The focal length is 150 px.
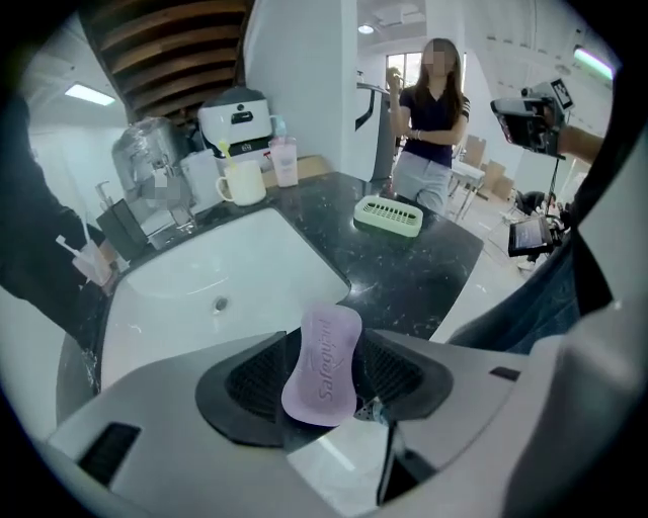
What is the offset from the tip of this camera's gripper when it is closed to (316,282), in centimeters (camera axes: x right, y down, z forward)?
(-2.1, -2.1, 8.0)

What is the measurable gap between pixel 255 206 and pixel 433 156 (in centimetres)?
87.3

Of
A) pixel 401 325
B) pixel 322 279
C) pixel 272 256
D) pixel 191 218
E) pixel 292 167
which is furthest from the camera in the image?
pixel 292 167

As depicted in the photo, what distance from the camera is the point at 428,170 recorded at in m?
0.655

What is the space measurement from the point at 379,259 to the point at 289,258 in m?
0.131

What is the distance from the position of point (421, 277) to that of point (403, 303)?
0.051 metres

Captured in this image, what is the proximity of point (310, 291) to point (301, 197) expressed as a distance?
0.857 ft

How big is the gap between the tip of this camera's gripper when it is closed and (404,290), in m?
0.105

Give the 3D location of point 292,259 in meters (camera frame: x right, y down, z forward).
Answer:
(-0.051, 0.003, 0.221)

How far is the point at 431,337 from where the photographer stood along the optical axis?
0.416 ft

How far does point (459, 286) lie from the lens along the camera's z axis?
0.166 m

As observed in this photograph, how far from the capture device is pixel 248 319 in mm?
169

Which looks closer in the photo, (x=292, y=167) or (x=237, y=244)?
(x=237, y=244)

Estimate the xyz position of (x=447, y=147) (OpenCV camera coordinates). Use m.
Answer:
(0.623, -0.572, 0.561)

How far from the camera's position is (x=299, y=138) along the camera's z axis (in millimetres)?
934

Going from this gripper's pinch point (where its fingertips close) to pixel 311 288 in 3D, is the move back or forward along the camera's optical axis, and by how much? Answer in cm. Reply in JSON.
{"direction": "forward", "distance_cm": 7.4}

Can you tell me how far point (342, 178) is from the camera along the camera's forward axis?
18.07 inches

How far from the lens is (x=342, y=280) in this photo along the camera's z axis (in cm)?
18.8

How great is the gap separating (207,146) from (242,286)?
1.309 meters

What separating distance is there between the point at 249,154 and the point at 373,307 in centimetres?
132.2

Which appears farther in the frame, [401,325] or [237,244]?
[237,244]

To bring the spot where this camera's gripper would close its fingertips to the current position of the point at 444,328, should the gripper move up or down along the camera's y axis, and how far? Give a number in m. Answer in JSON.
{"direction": "down", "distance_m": 0.025}

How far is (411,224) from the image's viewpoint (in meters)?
0.262

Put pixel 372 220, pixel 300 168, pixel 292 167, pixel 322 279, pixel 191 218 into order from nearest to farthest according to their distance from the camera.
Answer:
pixel 322 279 < pixel 372 220 < pixel 191 218 < pixel 292 167 < pixel 300 168

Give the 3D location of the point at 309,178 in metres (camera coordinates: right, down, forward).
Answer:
(-0.056, -0.258, 0.463)

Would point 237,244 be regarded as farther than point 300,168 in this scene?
No

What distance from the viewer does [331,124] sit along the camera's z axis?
0.665m
